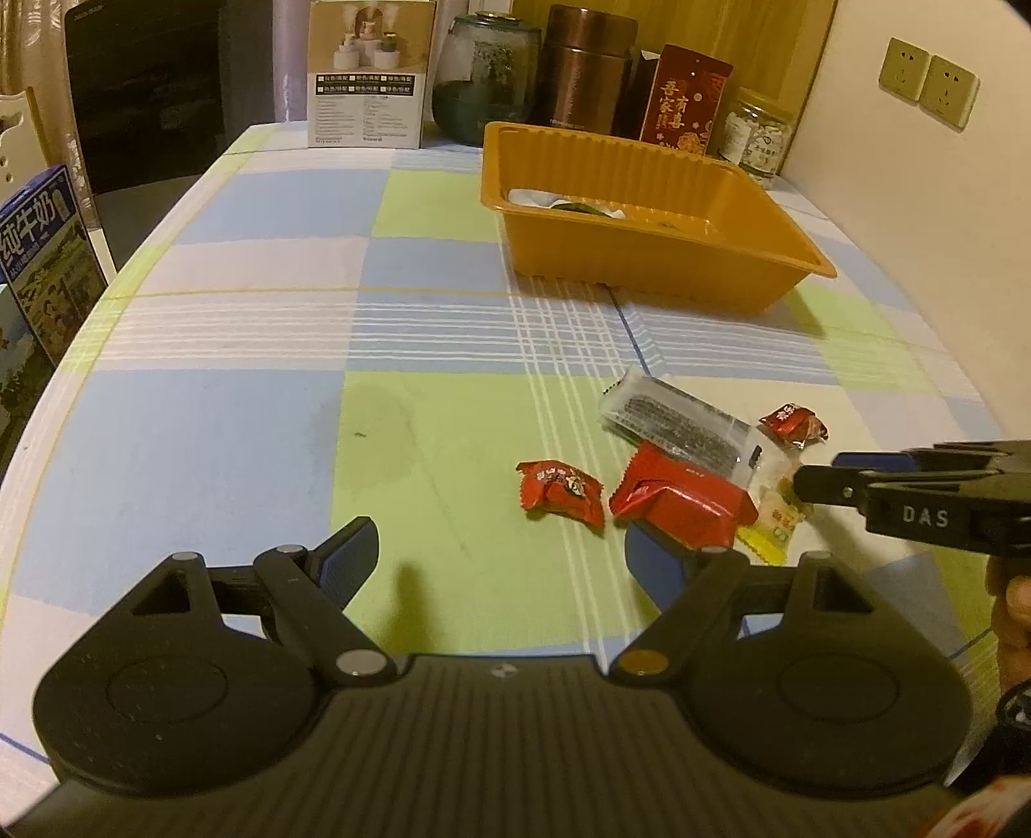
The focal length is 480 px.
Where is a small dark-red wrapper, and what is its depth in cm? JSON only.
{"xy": [553, 487], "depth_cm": 20.2}
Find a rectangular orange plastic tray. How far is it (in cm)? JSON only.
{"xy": [714, 257], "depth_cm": 29.8}
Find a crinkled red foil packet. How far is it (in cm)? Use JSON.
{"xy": [693, 505], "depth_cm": 19.1}
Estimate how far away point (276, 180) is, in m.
0.403
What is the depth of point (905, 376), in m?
0.336
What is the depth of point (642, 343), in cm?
30.4
